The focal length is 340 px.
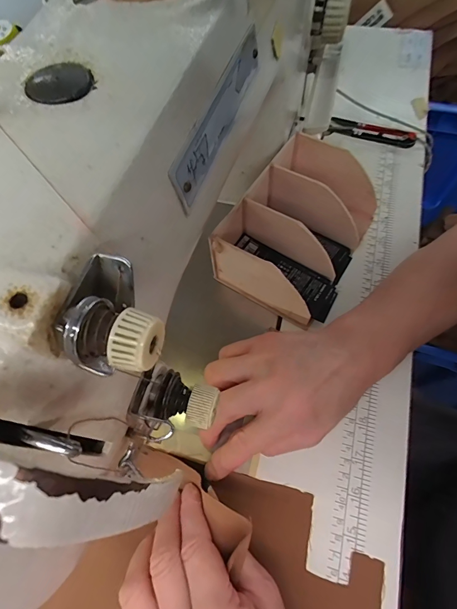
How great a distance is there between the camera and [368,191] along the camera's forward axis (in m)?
0.326

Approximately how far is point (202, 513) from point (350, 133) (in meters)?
0.440

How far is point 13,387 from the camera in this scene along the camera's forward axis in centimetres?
8.0

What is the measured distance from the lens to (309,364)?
0.779ft

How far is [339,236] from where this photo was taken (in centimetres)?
33.0

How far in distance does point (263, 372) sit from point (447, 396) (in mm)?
733

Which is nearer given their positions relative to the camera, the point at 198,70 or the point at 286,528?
the point at 198,70

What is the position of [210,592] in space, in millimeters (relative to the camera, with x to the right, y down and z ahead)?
(-10, 153, 180)

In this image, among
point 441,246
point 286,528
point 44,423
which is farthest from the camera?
point 441,246

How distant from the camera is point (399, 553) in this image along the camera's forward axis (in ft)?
0.759

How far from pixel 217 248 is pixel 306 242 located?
0.076 metres

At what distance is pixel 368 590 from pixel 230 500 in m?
0.104

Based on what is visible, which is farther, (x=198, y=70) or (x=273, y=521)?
(x=273, y=521)

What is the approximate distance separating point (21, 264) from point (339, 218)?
11.07 inches

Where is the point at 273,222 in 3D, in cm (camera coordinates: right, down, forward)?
(3.9, -7.0, 28.9)

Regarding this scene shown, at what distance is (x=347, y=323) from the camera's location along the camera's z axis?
26.6 centimetres

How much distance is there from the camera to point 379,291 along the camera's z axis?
0.928ft

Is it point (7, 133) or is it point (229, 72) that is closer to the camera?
point (7, 133)

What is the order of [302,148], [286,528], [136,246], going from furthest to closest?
[302,148] → [286,528] → [136,246]

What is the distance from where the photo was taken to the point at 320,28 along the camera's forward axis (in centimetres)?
29.3

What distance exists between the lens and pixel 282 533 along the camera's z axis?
0.242 meters

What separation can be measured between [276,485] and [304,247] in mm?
190

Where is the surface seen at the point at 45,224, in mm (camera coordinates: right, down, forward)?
(-48, -21, 90)
